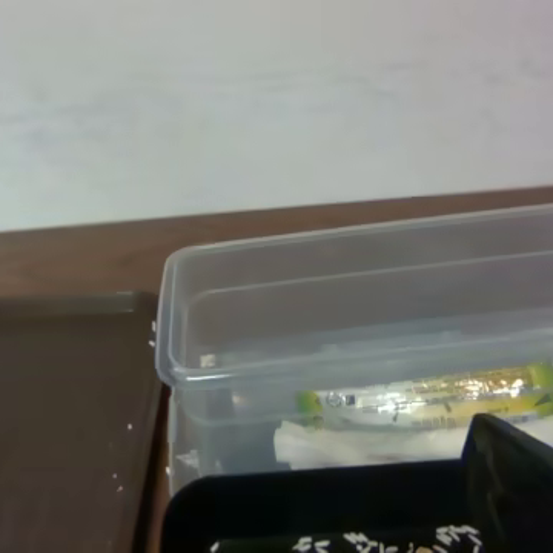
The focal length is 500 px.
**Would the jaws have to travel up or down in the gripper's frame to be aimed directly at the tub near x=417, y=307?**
Go down.

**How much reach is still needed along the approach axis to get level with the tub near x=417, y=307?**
The tub near x=417, y=307: 24.8cm.

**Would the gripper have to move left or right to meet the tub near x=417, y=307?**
My answer: right.

